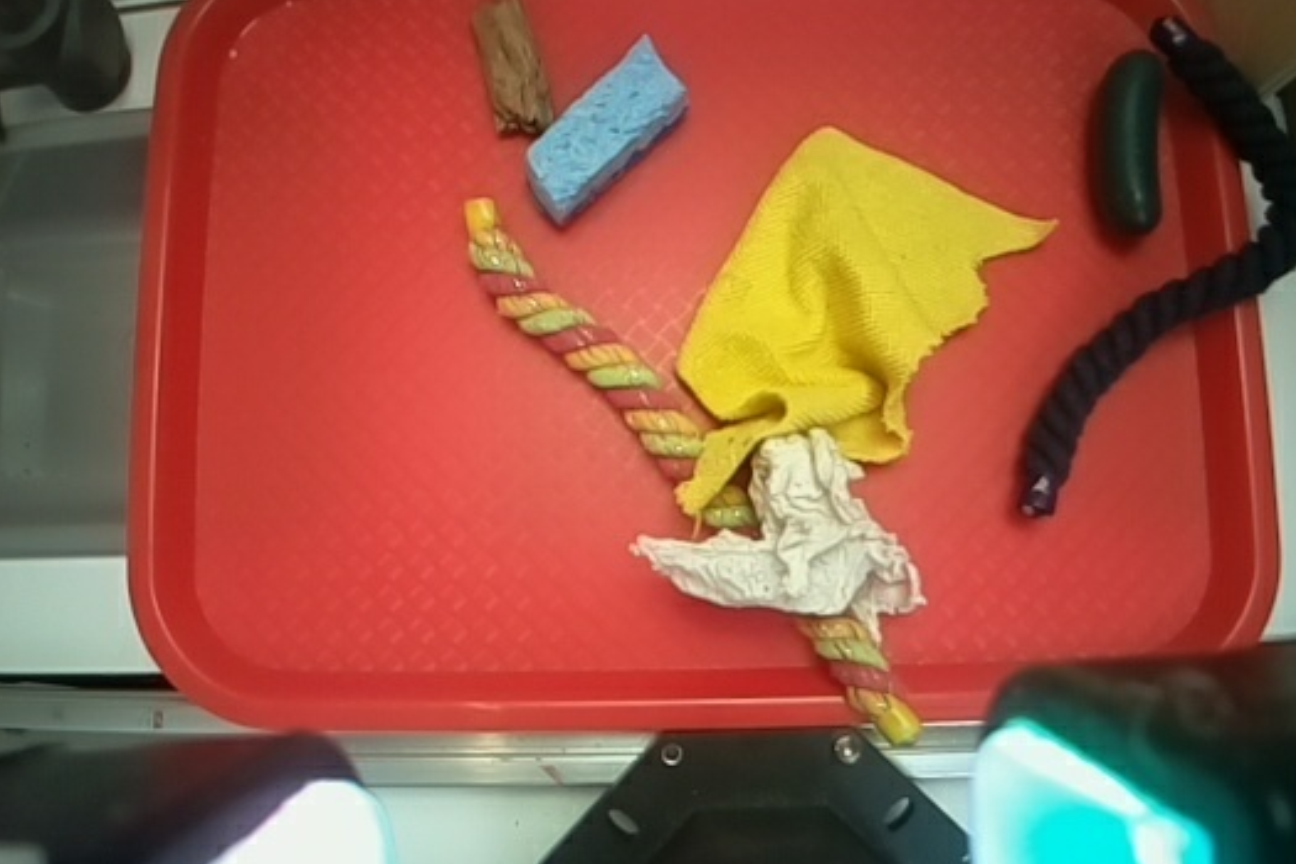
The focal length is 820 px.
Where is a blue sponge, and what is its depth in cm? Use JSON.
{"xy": [606, 124], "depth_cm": 28.3}
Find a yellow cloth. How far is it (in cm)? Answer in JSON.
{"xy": [855, 292], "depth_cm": 27.3}
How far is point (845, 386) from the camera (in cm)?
28.0
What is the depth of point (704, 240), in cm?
29.9
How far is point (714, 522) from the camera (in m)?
0.283
